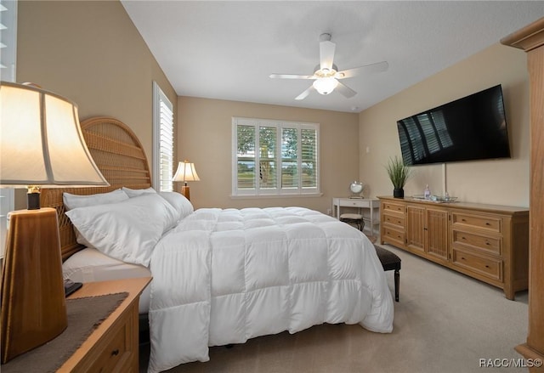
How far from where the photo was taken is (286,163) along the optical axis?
4637 millimetres

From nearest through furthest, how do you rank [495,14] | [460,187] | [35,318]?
[35,318] < [495,14] < [460,187]

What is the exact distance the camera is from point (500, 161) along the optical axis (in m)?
2.54

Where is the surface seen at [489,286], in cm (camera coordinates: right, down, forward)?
(230, 106, 227)

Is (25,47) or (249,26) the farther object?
(249,26)

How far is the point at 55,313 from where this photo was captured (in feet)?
2.20

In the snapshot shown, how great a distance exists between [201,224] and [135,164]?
1185 millimetres

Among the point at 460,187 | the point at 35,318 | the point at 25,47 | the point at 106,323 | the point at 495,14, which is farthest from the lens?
the point at 460,187

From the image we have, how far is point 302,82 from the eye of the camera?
3488mm

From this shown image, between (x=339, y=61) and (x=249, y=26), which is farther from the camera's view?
(x=339, y=61)

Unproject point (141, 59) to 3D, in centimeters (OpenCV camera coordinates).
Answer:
(-146, -142, 239)

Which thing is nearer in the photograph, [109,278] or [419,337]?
[109,278]

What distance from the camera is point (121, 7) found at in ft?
6.44

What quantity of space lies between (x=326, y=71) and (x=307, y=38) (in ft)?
1.57

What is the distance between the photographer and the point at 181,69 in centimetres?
309

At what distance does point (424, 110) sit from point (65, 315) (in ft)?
14.6

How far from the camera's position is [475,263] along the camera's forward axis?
2336 mm

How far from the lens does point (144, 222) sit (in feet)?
4.36

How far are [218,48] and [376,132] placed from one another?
3.51m

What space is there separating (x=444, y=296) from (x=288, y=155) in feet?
11.1

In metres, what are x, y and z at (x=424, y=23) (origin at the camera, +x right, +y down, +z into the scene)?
(1.55, -1.66, 2.18)

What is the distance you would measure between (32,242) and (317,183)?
14.9 ft

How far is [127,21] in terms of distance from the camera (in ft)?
6.80
